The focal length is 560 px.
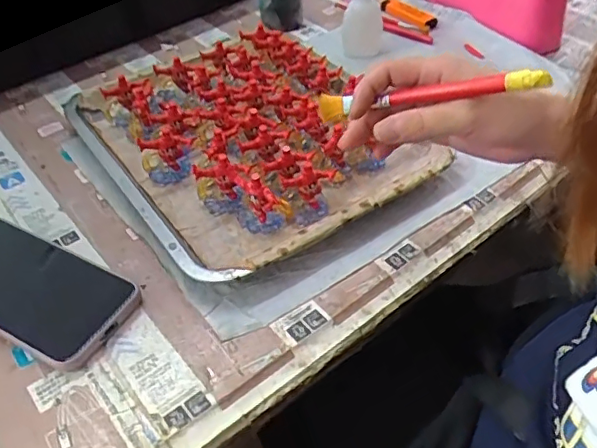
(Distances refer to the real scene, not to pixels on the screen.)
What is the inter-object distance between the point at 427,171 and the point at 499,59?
0.251m

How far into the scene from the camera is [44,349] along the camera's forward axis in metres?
0.365

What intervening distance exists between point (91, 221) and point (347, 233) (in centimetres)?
20.9

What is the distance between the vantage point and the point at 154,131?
50.2 centimetres

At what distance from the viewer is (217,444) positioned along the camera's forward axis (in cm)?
33.3

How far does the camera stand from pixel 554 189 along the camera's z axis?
49.4cm

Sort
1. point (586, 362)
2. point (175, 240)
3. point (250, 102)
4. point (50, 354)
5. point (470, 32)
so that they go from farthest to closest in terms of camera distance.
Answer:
1. point (470, 32)
2. point (250, 102)
3. point (175, 240)
4. point (50, 354)
5. point (586, 362)

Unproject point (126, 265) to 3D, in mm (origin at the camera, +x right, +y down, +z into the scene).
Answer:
(-130, 31, 420)

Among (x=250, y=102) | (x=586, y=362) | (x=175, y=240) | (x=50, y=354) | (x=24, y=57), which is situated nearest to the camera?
(x=586, y=362)

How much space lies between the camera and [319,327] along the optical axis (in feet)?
1.247

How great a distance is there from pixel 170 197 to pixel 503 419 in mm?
302

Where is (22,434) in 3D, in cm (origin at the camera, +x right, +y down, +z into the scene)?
(-16.3, 12.4, 33.0)

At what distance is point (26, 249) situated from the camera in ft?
1.332

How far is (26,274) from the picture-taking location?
393mm

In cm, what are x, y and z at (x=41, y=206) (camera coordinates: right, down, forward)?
(-21.3, -1.5, 46.3)

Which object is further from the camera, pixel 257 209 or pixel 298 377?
pixel 257 209

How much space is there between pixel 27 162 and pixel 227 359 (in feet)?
0.972

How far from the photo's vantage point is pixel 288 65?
21.68 inches

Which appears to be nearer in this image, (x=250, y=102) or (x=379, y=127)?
(x=379, y=127)

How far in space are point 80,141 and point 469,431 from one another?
413 millimetres

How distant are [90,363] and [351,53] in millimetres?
409

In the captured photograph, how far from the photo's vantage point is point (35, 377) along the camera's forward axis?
0.356 meters

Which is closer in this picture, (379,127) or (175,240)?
(379,127)
